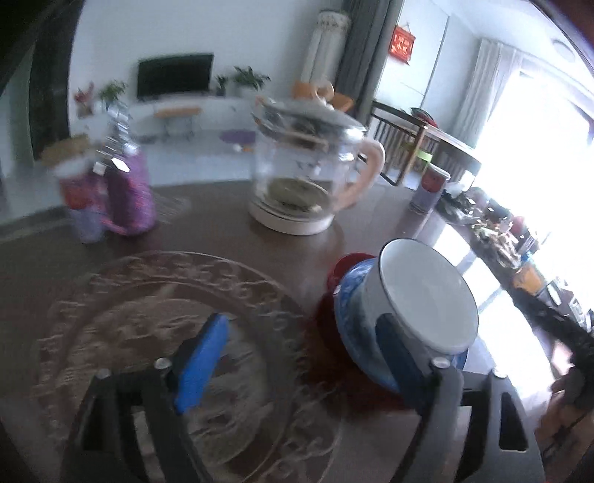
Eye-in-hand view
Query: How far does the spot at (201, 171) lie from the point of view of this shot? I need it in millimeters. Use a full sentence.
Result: The spot at (201, 171) is at a depth of 1503 millimeters.
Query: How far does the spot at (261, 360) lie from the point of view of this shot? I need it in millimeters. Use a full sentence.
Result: The spot at (261, 360) is at a depth of 204 millimeters.
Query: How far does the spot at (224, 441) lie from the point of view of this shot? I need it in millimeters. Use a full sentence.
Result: The spot at (224, 441) is at a depth of 138 millimeters.
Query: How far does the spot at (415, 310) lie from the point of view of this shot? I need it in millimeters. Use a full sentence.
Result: The spot at (415, 310) is at a depth of 147 millimeters.
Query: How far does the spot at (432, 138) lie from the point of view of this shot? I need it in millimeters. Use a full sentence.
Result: The spot at (432, 138) is at a depth of 2191 millimeters.
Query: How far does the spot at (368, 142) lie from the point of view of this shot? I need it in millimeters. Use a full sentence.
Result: The spot at (368, 142) is at a depth of 321 millimeters.
